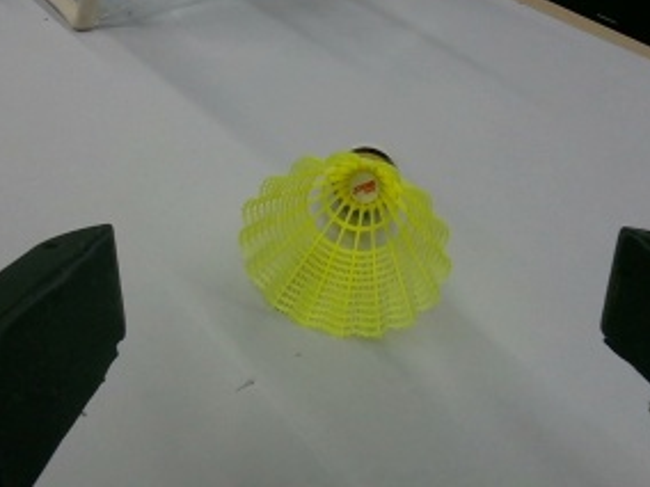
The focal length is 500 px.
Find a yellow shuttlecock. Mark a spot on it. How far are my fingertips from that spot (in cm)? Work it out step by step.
Where the fingertips would meet: pixel (359, 241), depth: about 11.2 cm
Yellow shuttlecock: pixel (346, 234), depth: about 19.4 cm
Forward = object depth - fingertip depth = 19.4 - 11.2 = 8.2 cm
Right of the fingertips: about 0.2 cm
Down from the fingertips: about 0.2 cm
Straight-line distance = sqrt(forward^2 + right^2 + down^2) = sqrt(8.2^2 + 0.2^2 + 0.2^2) = 8.2 cm
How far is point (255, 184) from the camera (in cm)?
21.5
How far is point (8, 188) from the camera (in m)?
0.194
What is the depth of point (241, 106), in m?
0.254
